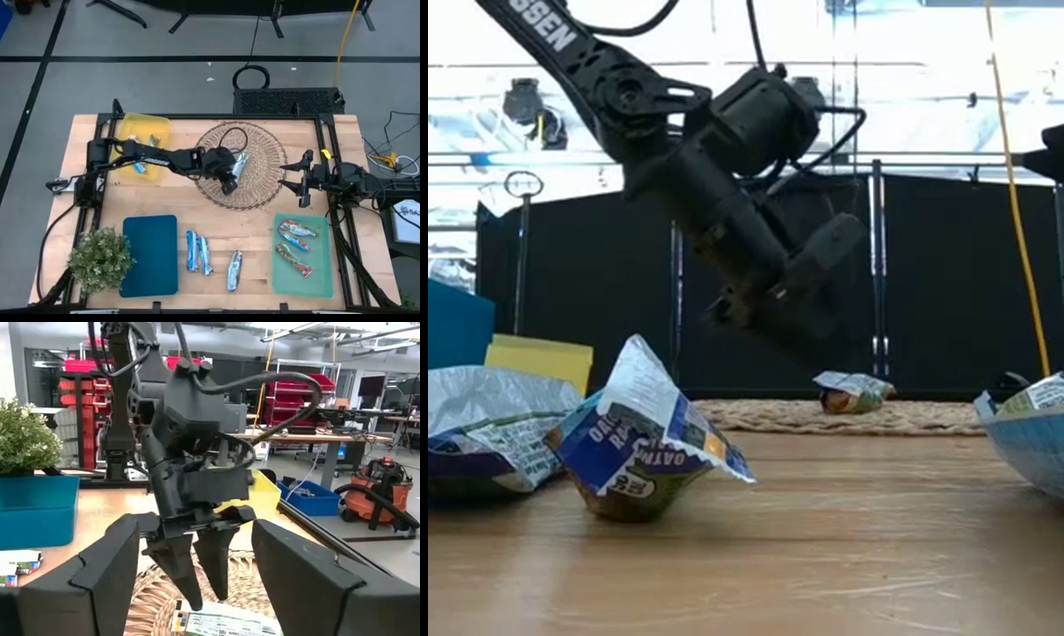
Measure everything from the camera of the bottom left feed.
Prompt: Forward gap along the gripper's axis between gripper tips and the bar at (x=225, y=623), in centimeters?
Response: 11.1

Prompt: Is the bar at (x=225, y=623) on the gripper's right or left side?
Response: right

